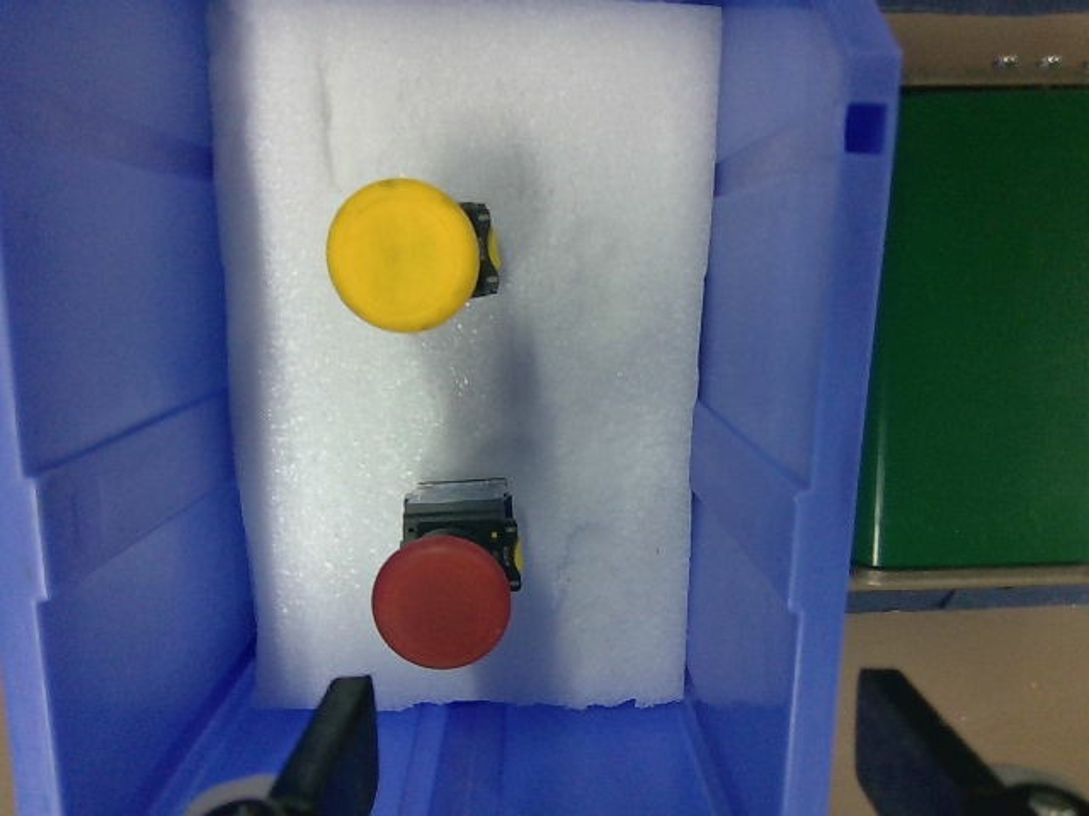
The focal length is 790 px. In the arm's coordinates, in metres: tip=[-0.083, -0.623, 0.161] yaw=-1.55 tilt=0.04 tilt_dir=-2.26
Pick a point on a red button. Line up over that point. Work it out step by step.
Red button: at (439, 599)
Spot straight below the gripper: (573, 517)
Offset right in the picture ~ -0.041 m
Offset up in the picture ~ -0.001 m
Picture right, in the arm's axes = (cos(yaw), sin(yaw)) = (cos(-1.55), sin(-1.55)) = (0.021, -1.000)
Picture up, in the arm's axes = (-sin(yaw), cos(yaw)) = (1.000, 0.021)
Move = offset right * picture right + offset up * picture up = -0.041 * (0.021, -1.000) + (-0.001) * (1.000, 0.021) = (-0.002, 0.041) m
Goal = tip + move = (-0.083, -0.623) + (-0.002, 0.041) = (-0.085, -0.582) m
Distance to move = sqrt((-0.002)**2 + 0.041**2) = 0.041 m
Lined up before the move (within 0.02 m)? 0.041 >= 0.02, so no
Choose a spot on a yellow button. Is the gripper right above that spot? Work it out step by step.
Yellow button: at (402, 254)
Spot straight below the gripper: (573, 517)
Offset right in the picture ~ -0.046 m
Offset up in the picture ~ 0.092 m
Picture right, in the arm's axes = (cos(yaw), sin(yaw)) = (cos(-1.55), sin(-1.55)) = (0.021, -1.000)
Picture up, in the arm's axes = (-sin(yaw), cos(yaw)) = (1.000, 0.021)
Move = offset right * picture right + offset up * picture up = -0.046 * (0.021, -1.000) + 0.092 * (1.000, 0.021) = (0.091, 0.048) m
Goal = tip + move = (-0.083, -0.623) + (0.091, 0.048) = (0.008, -0.575) m
Distance to move = sqrt(0.091**2 + 0.048**2) = 0.103 m
Lined up (within 0.02 m)? 0.103 >= 0.02, so no
